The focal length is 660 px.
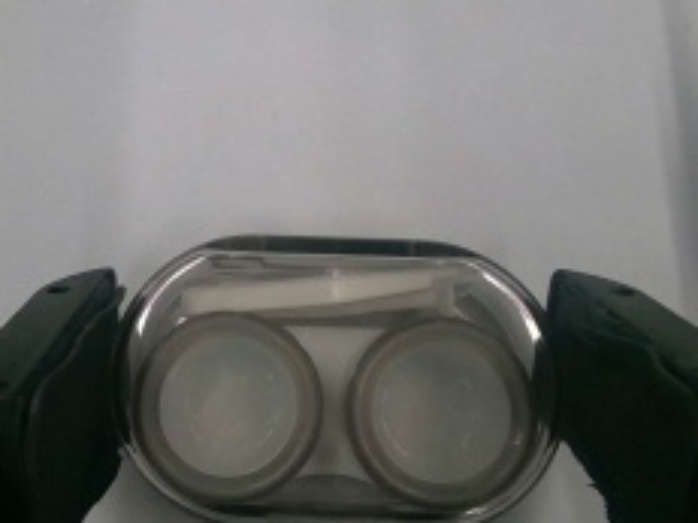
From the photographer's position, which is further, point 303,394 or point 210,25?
point 210,25

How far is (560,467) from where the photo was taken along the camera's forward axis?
0.364ft

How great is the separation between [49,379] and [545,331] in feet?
0.195

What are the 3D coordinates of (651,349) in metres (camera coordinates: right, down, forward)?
(0.031, 0.009, 0.072)

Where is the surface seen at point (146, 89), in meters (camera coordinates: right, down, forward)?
(-0.037, -0.031, 0.116)

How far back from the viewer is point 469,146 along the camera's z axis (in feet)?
0.392

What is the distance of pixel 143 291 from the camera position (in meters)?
0.081

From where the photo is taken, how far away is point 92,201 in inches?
4.38

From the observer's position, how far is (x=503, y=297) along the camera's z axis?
0.279 feet

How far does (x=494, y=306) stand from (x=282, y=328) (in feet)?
0.087

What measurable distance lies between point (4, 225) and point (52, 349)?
53 mm

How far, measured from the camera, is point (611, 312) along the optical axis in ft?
0.266

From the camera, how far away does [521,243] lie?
117 millimetres

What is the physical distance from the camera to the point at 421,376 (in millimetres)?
81

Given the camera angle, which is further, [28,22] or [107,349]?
[28,22]

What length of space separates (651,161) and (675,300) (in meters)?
0.025

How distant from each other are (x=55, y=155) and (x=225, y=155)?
3.0cm

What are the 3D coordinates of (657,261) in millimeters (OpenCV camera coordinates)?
(52, 0, 119)

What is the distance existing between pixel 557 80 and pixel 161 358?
87mm

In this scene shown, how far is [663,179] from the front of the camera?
0.122 meters

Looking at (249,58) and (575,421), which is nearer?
(575,421)
